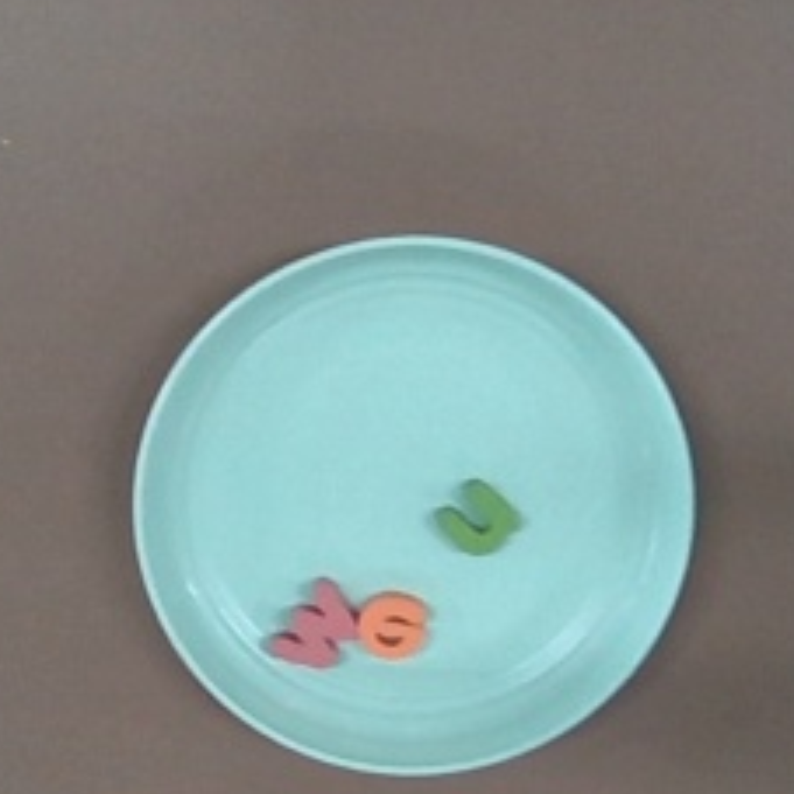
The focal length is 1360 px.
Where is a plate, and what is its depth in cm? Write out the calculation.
Position in the image: (383, 376)
Endpoints: (134, 507), (694, 507)
Span in the image = 694 − 134 = 560 px
Actual span ≈ 19.8 cm
Distance from the camera = focal length × actual span / span in the image = 1360 × 19.8 / 560 = 48.1 cm
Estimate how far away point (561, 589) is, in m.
0.504
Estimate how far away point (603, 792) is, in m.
0.530
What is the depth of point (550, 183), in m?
0.470
